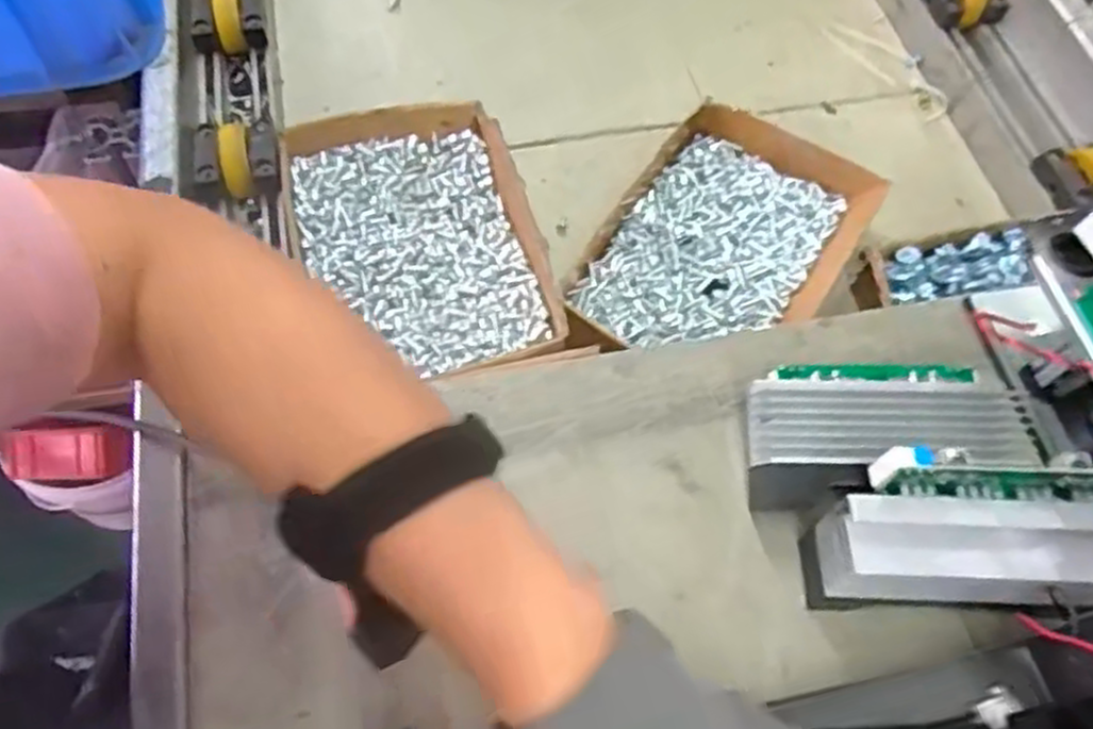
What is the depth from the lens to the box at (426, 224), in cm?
54.5
